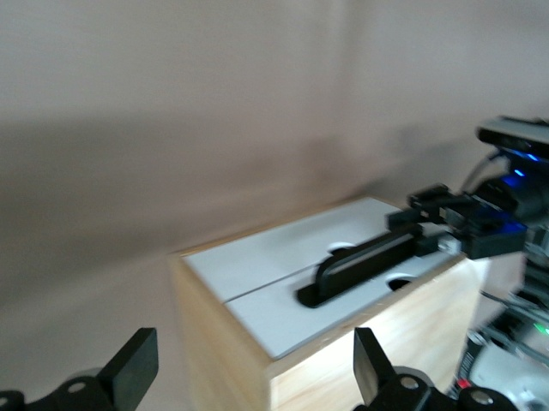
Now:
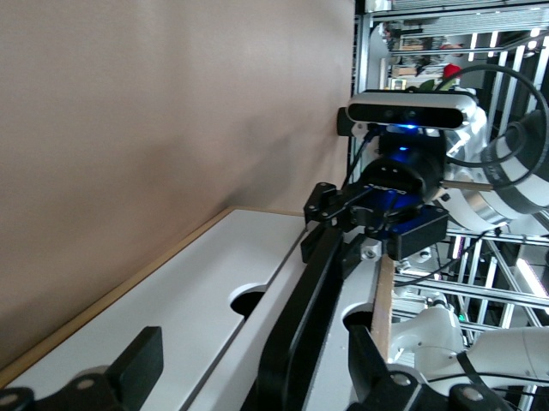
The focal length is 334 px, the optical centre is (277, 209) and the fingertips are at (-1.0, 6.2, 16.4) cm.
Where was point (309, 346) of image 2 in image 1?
[352, 278]
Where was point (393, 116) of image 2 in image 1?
[512, 144]
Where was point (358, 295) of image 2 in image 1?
[412, 270]
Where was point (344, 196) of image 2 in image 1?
[447, 198]
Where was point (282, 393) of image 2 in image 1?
[320, 284]
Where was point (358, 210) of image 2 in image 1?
[449, 211]
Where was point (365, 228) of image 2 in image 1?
[451, 227]
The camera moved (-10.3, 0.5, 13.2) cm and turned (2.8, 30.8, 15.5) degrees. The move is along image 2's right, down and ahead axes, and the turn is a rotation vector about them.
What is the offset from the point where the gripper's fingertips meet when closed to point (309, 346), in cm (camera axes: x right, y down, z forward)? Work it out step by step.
Match in image 1: (352, 278)
Lens distortion: small
Corrected for the turn = (352, 278) rotated by (-2.8, -30.8, -15.5) degrees = (189, 298)
Shift in x = 189 - 309 = -120 px
Pixels from centre = 189 - 277 = -88 px
Depth = (focal length · move right - pixels from centre · move ahead) / shift = (334 · (-10.3) - (-88) · 13.2) / (-120) = (-3440.2 - (-1161.6)) / (-120) = -2278.6 / (-120) = 19.0 cm
Right of the camera = (x - centre x) · depth / focal length = (309 - 277) · 19.0 / 334 = 1.8 cm
Down from the camera = (y - centre y) · depth / focal length = (346 - 209) · 19.0 / 334 = 7.8 cm
Offset = (right, down, depth) - fingertips = (1.8, 7.8, 19.0) - (-1.0, 6.2, 16.4) = (2.8, 1.6, 2.6) cm
Between the fingers? no
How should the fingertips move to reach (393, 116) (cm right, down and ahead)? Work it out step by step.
Match in image 1: (512, 144)
Lens distortion: small
Corrected for the turn = (512, 144) rotated by (-2.8, -30.8, -15.5) degrees = (285, 143)
Shift in x = 285 - 393 = -108 px
Pixels from centre = 285 - 277 = 8 px
Depth = (focal length · move right - pixels from centre · move ahead) / shift = (334 · (-10.3) - 8 · 13.2) / (-108) = (-3440.2 - 105.6) / (-108) = -3545.8 / (-108) = 32.8 cm
Right of the camera ≈ 11.5 cm
Down from the camera ≈ -9.3 cm
Offset = (right, down, depth) - fingertips = (11.5, -9.3, 32.8) - (-1.0, 6.2, 16.4) = (12.5, -15.5, 16.4) cm
Between the fingers? no
